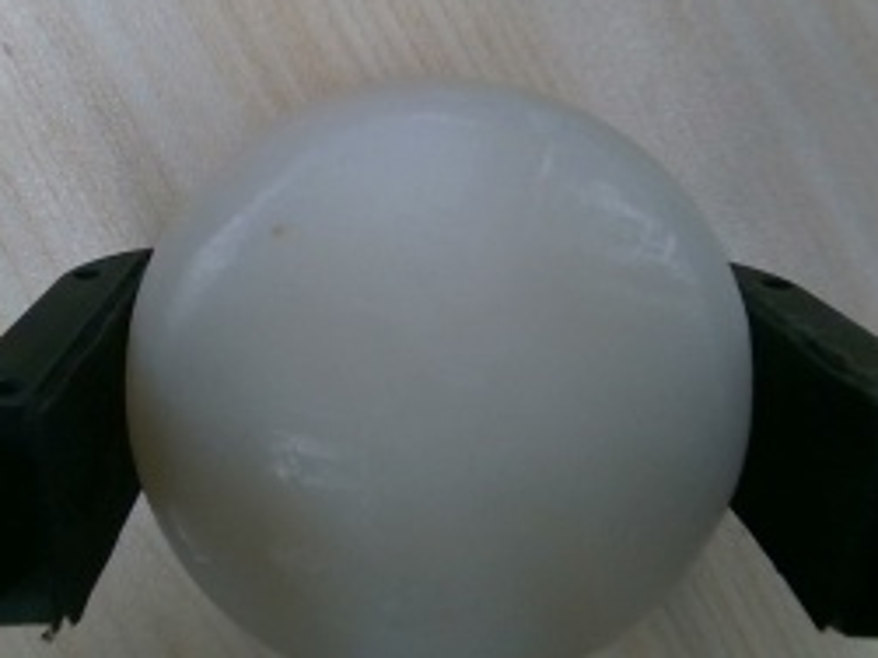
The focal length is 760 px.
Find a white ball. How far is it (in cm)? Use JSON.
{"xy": [439, 379], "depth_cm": 7.1}
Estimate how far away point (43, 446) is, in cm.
6.6
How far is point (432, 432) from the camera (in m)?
0.07
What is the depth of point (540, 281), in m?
0.07
